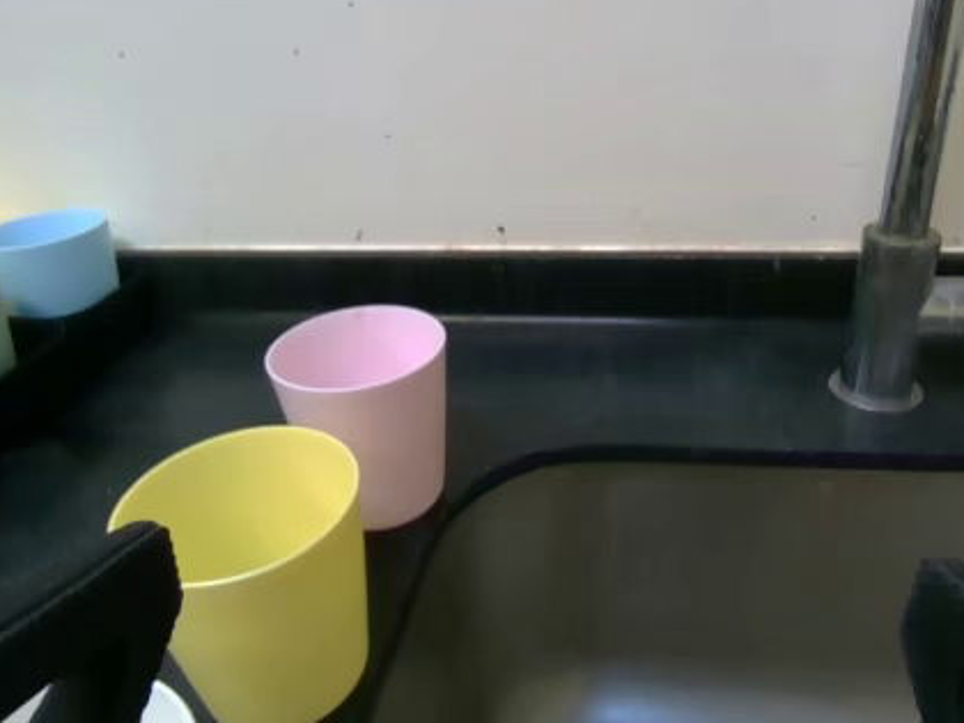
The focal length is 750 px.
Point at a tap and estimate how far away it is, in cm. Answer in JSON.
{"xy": [914, 306], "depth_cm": 38.0}
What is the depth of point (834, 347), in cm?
46.0
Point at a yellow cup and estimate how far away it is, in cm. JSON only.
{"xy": [251, 494], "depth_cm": 26.3}
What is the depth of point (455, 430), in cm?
40.1
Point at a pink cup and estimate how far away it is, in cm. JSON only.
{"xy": [356, 363], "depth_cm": 34.8}
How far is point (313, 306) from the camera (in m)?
0.524
